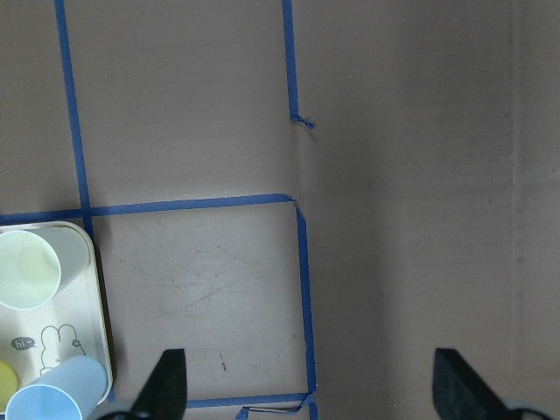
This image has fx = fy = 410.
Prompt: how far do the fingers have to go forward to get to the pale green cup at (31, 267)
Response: ~29.6 cm.

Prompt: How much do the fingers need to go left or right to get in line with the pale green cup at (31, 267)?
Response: 30.1 cm left.

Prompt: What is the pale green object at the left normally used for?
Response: It looks like a cup, which is normally used for holding drinks.

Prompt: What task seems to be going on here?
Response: Possibly moving cups on or off a tray.

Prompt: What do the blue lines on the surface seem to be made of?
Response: They seem to be made of strips of adhesive tape.

